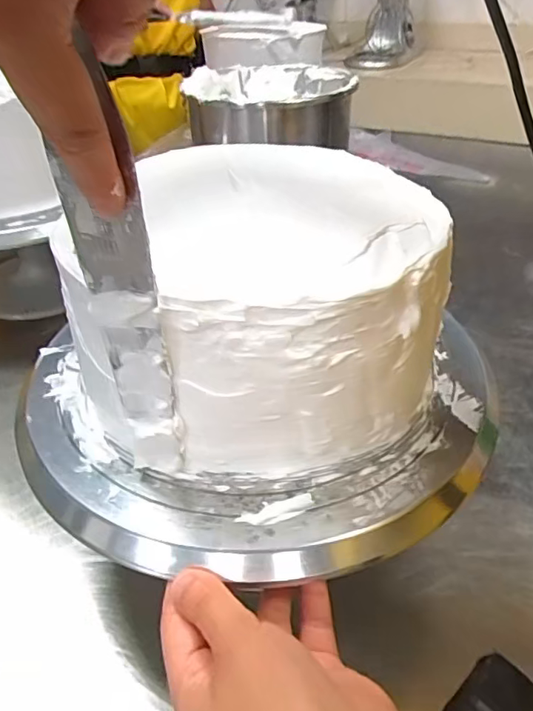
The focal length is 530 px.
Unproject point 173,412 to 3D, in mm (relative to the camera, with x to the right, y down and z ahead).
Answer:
(-43, 26, 247)

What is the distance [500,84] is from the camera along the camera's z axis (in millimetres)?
1710

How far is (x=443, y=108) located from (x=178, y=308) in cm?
182.3

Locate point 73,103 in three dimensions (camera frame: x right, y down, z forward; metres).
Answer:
(-0.047, -0.062, 0.130)

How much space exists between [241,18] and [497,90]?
1271mm

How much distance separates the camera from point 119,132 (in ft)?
0.53

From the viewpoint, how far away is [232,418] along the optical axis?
9.67 inches

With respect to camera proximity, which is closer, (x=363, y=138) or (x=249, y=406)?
(x=249, y=406)

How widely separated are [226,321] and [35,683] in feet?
0.87

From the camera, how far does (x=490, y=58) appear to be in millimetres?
1762

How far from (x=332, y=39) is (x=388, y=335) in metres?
2.07

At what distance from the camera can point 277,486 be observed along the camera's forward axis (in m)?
0.27

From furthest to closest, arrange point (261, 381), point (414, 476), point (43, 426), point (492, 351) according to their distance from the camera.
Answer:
point (492, 351)
point (43, 426)
point (414, 476)
point (261, 381)

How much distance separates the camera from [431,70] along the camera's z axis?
1.70m

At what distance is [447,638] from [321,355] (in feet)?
0.77

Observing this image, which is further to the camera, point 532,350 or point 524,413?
point 532,350

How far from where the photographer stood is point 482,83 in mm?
1716

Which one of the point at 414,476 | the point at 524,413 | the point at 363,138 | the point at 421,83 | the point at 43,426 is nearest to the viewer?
the point at 414,476

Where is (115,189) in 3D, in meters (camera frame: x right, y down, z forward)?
(-0.046, -0.051, 0.164)

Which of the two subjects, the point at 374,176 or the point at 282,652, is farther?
the point at 374,176

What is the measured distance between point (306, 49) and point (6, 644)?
859 millimetres

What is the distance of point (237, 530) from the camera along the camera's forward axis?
9.82 inches

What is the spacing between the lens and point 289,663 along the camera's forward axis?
198mm
